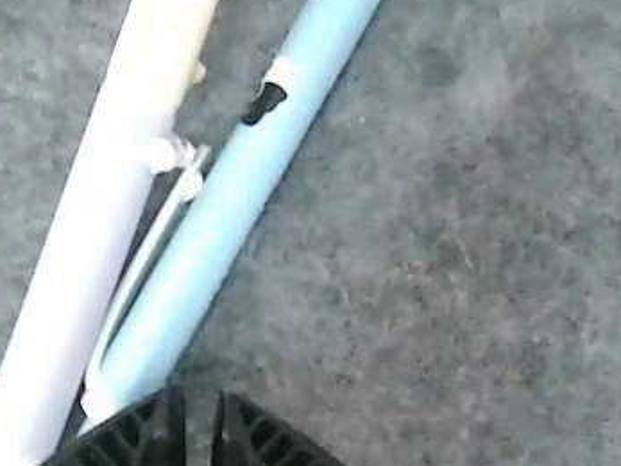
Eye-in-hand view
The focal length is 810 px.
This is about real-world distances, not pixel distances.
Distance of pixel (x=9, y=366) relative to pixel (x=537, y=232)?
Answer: Best guess: 9.3 cm.
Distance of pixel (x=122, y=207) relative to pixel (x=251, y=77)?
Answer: Best guess: 3.7 cm.
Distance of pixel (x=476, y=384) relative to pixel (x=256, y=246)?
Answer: Best guess: 4.5 cm.
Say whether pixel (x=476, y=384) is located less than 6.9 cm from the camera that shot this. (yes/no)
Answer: no
